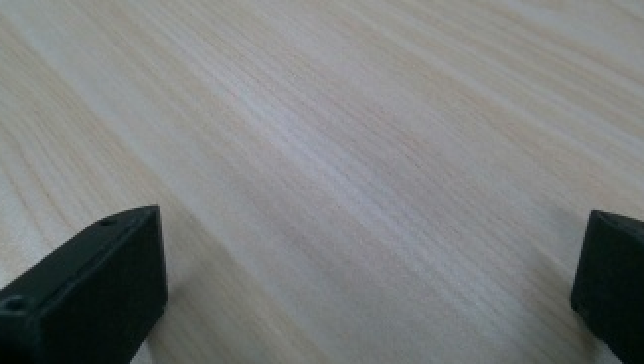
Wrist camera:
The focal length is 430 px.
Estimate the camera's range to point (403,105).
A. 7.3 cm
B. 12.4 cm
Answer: B.
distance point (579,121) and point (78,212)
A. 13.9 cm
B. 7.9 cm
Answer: A.
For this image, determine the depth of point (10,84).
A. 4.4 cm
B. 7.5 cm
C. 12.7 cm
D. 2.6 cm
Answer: C.
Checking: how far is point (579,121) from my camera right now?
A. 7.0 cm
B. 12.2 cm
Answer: B.
